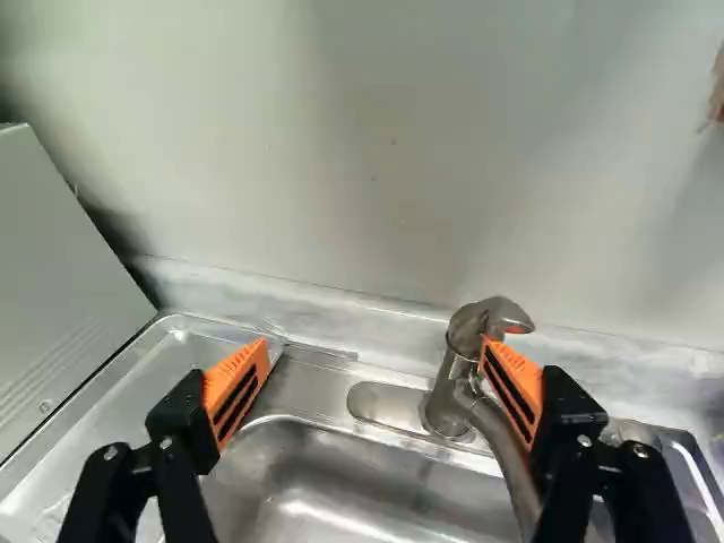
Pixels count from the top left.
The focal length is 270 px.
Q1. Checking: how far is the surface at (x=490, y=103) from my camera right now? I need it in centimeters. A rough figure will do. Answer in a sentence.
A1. The surface at (x=490, y=103) lies at roughly 22 centimeters from the camera.

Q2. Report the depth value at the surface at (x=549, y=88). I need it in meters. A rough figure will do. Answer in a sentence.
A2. The depth of the surface at (x=549, y=88) is 0.21 meters.

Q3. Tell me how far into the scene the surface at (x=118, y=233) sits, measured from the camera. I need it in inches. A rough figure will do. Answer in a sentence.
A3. Relative to the camera, the surface at (x=118, y=233) sits at a depth of 18 inches.

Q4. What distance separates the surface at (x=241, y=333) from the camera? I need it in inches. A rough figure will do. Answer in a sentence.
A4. From where the picture was taken, the surface at (x=241, y=333) is about 17 inches away.

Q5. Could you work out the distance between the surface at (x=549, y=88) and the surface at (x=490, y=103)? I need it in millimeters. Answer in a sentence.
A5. The direct distance between the surface at (x=549, y=88) and the surface at (x=490, y=103) works out to 44 millimeters.

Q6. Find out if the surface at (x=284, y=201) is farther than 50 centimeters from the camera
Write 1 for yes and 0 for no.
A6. 0

